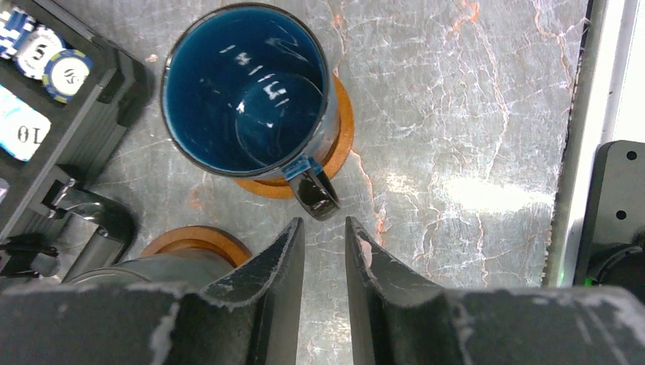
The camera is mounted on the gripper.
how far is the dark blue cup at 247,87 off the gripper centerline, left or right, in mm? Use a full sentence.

Seen from the wrist camera, the dark blue cup at 247,87 is offset from the fingertips by 51 millimetres left.

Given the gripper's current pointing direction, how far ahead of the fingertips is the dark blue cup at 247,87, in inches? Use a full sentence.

The fingertips would draw level with the dark blue cup at 247,87 after a forward move of 4.3 inches.

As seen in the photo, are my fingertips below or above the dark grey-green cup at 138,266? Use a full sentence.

In the photo, the fingertips are above the dark grey-green cup at 138,266.

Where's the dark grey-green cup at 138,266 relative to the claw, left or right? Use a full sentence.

With the gripper as reference, the dark grey-green cup at 138,266 sits to the left.

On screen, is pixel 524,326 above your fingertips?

No.

